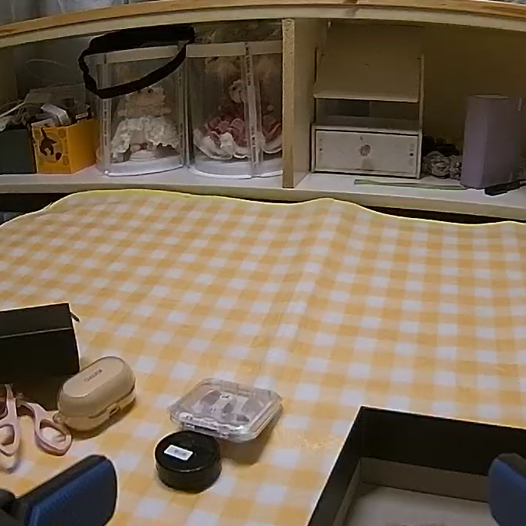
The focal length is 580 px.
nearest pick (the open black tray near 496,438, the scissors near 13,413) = open black tray
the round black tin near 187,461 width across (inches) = 2
